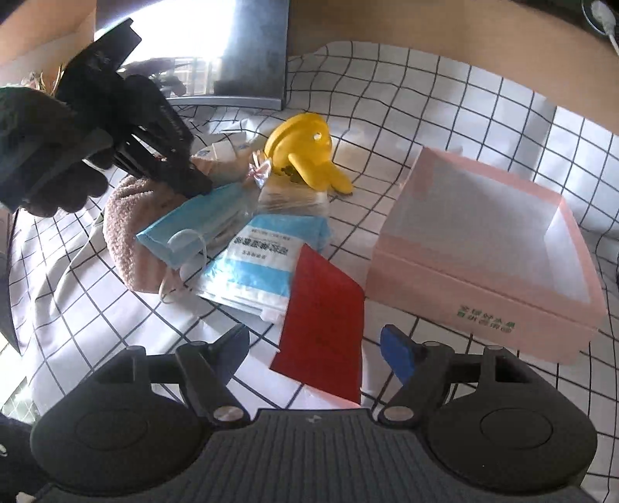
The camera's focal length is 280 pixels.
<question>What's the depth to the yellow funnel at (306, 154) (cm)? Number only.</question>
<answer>30.5</answer>
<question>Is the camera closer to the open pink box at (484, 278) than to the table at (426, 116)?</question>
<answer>Yes.</answer>
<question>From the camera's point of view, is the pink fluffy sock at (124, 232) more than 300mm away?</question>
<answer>No.</answer>
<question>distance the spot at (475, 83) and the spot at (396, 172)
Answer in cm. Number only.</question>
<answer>18.1</answer>
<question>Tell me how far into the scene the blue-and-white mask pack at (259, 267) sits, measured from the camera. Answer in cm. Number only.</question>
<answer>19.7</answer>
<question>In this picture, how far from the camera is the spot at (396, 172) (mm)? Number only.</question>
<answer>369</answer>
